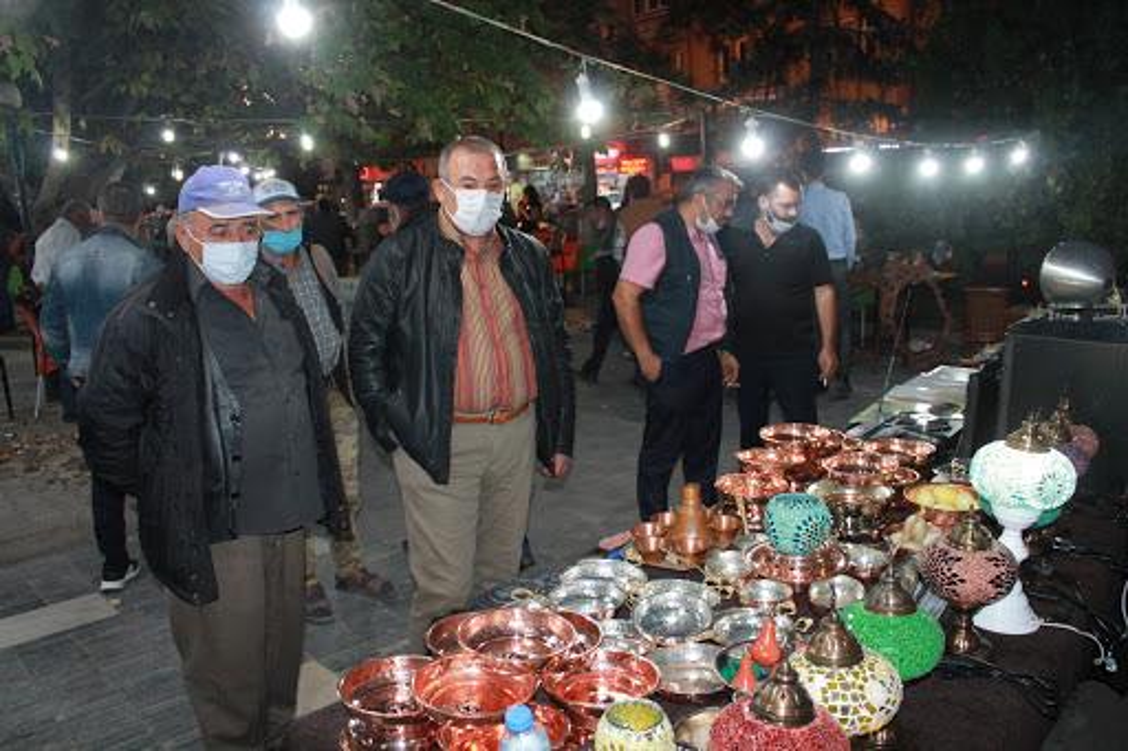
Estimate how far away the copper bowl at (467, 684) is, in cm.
186.0
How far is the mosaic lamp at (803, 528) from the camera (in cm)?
229.9
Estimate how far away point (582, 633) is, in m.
2.12
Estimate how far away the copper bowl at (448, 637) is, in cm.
216.0
